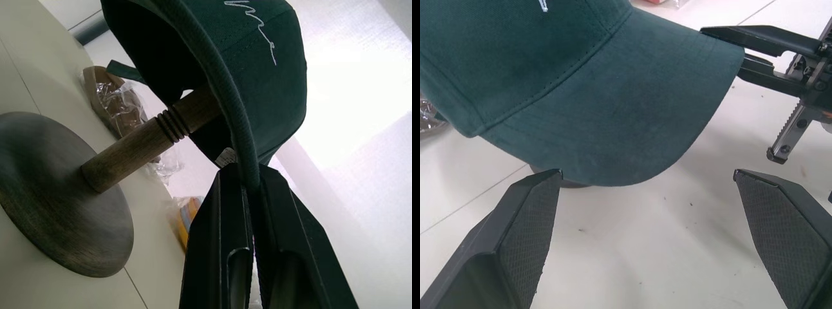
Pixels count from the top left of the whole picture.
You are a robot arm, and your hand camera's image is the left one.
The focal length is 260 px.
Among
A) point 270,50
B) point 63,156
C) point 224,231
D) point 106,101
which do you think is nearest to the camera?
point 224,231

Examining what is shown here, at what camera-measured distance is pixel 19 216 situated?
0.437 ft

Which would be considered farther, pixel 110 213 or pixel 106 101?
pixel 106 101

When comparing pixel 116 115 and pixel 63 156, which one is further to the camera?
pixel 116 115

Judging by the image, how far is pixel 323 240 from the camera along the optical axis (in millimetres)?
62

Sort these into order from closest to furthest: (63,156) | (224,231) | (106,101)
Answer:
(224,231) → (63,156) → (106,101)

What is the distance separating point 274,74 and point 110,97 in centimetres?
32.3

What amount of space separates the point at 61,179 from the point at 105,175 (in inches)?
1.15

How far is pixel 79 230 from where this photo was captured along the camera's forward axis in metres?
0.159

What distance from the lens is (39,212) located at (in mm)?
140

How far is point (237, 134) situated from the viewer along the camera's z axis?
73 millimetres

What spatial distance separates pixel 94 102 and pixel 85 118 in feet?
0.189

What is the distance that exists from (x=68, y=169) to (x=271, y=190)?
16.4 centimetres

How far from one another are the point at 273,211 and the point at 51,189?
143 mm

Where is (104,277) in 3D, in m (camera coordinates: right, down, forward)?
(-0.069, 0.086, 0.177)

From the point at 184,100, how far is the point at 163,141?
32mm

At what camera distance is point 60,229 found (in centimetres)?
14.7

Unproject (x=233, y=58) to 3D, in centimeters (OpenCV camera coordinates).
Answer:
(1.4, -4.3, 11.5)

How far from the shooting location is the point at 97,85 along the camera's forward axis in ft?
1.312

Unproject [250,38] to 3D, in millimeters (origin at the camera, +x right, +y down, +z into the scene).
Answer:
(22, -55, 121)

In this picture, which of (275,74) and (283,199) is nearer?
(283,199)

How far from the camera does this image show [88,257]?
16.0 centimetres

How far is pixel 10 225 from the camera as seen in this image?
130 mm
